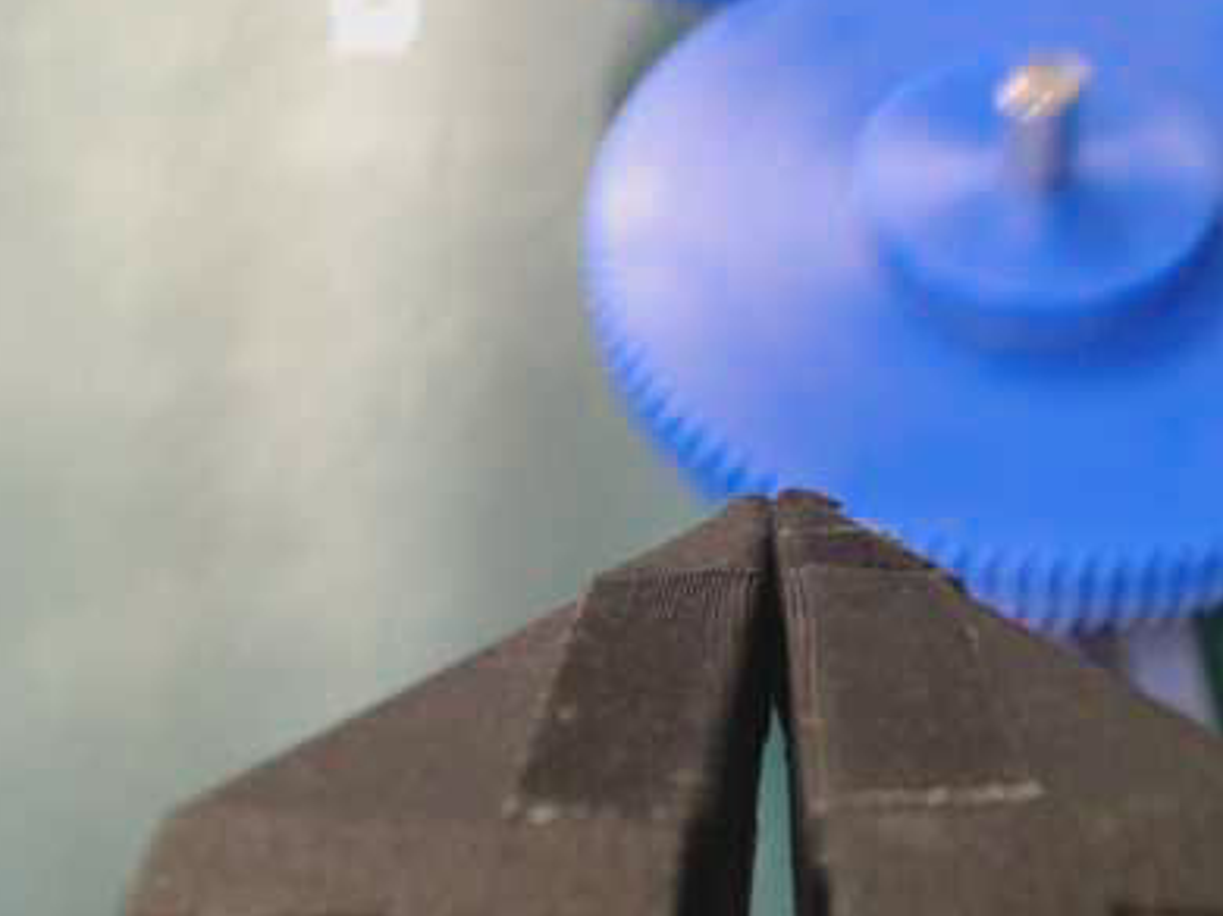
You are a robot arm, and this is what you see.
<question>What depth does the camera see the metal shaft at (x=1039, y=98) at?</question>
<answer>32.2 centimetres</answer>
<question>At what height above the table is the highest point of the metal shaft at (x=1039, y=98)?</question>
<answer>8.2 centimetres</answer>
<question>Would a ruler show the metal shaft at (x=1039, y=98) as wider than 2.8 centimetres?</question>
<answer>nope</answer>
